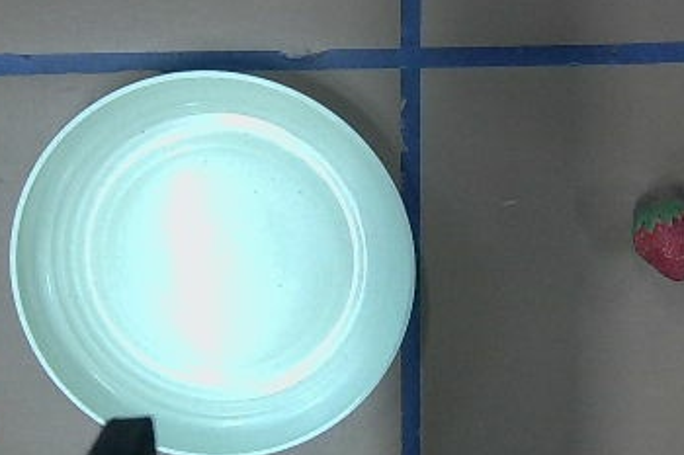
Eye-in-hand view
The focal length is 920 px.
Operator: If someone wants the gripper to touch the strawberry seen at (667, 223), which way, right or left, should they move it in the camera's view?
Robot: Right
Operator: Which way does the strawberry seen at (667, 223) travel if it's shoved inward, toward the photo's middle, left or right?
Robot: Left
